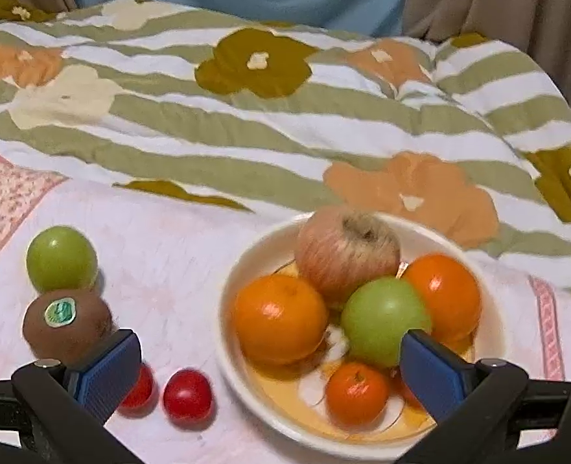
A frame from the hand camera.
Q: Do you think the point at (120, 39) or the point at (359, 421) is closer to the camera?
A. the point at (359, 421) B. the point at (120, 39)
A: A
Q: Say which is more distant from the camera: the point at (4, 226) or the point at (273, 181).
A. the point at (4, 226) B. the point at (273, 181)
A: B
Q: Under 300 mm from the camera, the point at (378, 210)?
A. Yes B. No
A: B
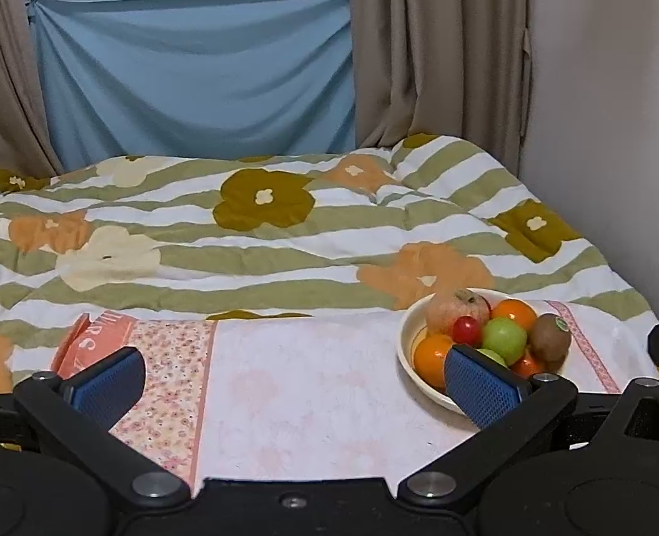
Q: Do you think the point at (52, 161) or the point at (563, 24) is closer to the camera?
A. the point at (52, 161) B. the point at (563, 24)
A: B
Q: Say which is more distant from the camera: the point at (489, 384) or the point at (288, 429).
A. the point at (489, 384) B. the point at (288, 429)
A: B
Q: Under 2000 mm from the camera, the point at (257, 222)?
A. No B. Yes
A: B
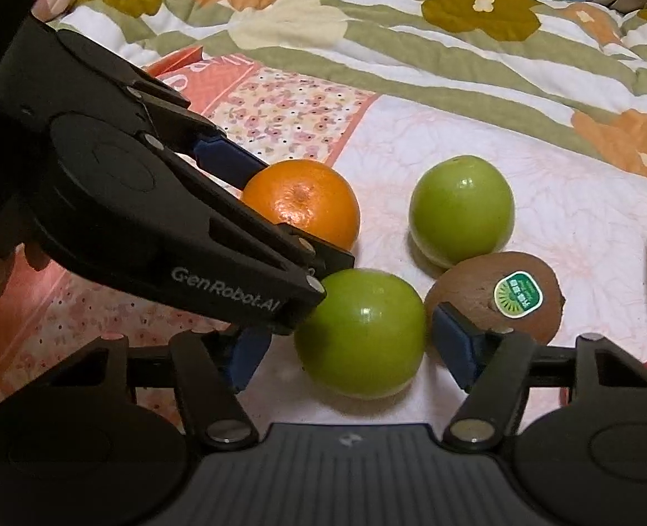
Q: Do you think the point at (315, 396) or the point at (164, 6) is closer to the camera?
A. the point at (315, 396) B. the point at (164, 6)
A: A
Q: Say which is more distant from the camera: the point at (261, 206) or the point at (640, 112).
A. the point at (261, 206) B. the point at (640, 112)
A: B
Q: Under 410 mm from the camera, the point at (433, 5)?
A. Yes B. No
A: B
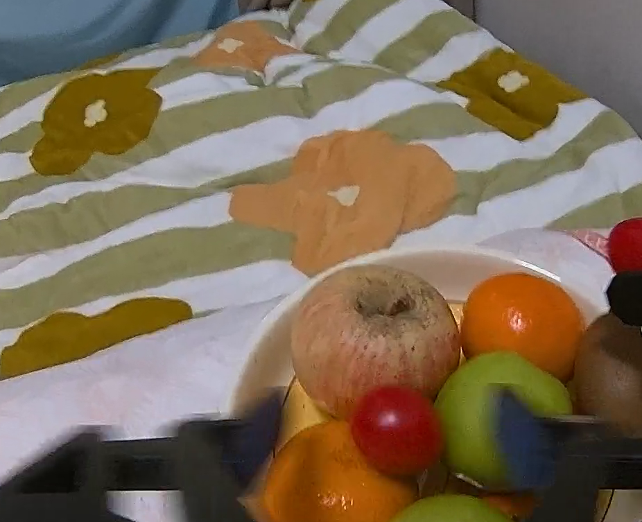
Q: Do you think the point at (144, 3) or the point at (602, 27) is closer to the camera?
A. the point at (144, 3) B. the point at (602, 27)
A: B
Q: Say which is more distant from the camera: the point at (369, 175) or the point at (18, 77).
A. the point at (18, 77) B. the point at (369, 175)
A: A
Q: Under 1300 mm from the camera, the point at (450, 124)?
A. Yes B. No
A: A
